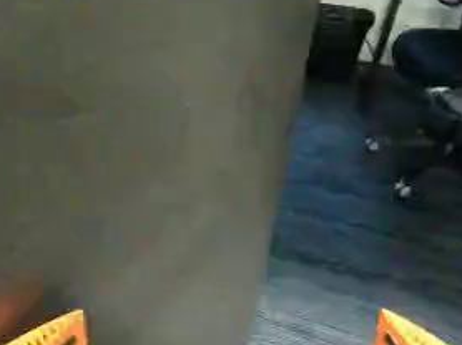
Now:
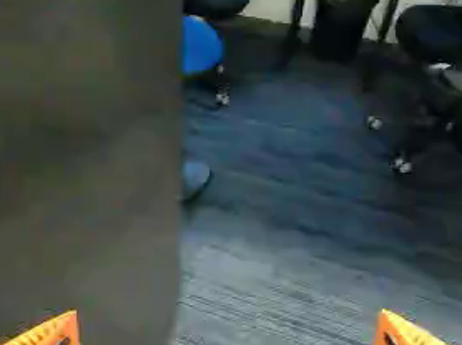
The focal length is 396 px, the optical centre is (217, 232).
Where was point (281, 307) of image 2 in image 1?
[282, 342]
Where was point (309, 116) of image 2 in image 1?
[306, 140]
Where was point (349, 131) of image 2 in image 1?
[347, 155]
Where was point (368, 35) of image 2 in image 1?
[362, 58]
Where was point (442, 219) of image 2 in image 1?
[445, 245]
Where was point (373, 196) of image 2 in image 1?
[373, 221]
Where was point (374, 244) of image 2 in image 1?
[376, 272]
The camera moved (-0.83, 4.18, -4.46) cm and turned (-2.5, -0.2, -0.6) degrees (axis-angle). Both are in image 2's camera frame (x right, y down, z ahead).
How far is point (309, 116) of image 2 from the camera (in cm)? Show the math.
Match in image 1: (306, 140)
Lens distortion: small
Without the rotation = (306, 140) rotated by (2.5, 0.2, 0.6) degrees = (310, 122)
Disparity in y = 122 - 116 = 6 px, too small to triangulate
Depth ~ 201.8 cm
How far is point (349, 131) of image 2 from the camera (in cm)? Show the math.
Match in image 1: (347, 155)
Lens distortion: small
Without the rotation = (347, 155) rotated by (2.5, 0.2, 0.6) degrees = (351, 138)
Disparity in y = 138 - 131 = 7 px, too small to triangulate
Depth ~ 193.6 cm
